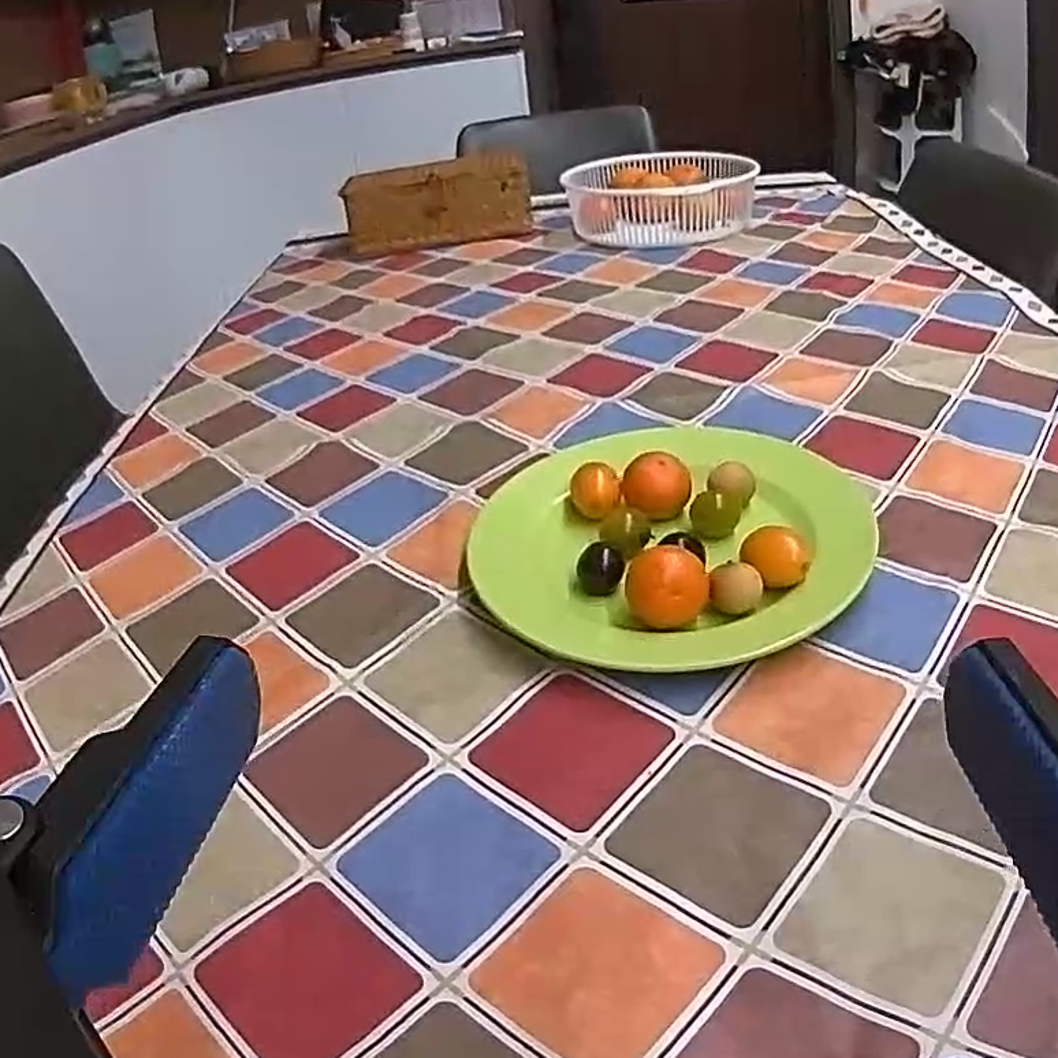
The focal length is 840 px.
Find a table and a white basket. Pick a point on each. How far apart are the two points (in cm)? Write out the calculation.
Table: pixel (558, 913), depth ≈ 26.4 cm
White basket: pixel (660, 202), depth ≈ 96.6 cm
Gap across the image ≈ 43.0 cm
Depth gap = 96.6 − 26.4 = 70.2 cm
Straight-line distance = √(gap across the image² + depth gap²) = √(43.0² + 70.2²) = 82.3 cm
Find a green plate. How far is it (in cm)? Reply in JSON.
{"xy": [524, 572], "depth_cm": 43.6}
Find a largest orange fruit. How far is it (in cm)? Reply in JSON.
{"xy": [667, 585], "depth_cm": 38.1}
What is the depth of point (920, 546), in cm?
44.1
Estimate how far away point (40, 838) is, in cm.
6.4
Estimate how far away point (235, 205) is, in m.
2.027
